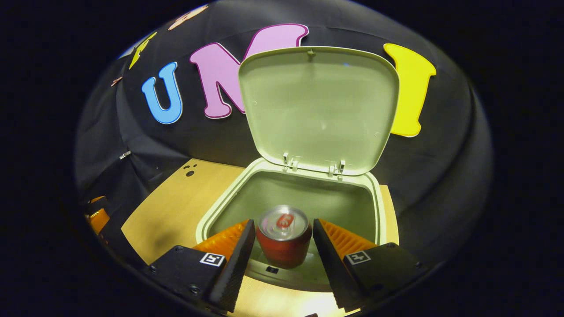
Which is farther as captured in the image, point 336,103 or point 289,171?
point 289,171

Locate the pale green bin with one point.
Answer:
(379, 207)

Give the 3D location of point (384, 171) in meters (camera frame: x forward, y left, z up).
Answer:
(0.364, -0.322, -0.031)

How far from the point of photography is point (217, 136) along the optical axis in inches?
16.82

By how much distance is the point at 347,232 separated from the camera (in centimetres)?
10.0

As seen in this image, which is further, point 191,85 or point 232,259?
point 191,85

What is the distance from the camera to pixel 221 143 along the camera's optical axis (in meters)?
0.450

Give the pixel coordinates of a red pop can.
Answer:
(284, 242)

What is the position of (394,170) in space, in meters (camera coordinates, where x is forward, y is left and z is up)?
(0.347, -0.359, -0.029)

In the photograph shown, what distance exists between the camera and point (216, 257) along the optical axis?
62 millimetres

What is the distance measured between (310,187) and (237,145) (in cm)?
31.3

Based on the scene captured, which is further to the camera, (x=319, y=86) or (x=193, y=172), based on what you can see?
(x=193, y=172)

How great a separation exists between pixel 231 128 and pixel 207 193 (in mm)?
294

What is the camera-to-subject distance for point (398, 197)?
1.411 feet

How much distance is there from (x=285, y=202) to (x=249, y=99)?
0.219 meters

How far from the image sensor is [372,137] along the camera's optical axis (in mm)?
133

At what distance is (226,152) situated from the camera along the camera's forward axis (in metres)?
0.490

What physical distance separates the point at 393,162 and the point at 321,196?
0.962 feet

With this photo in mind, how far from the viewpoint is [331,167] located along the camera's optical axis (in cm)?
18.0
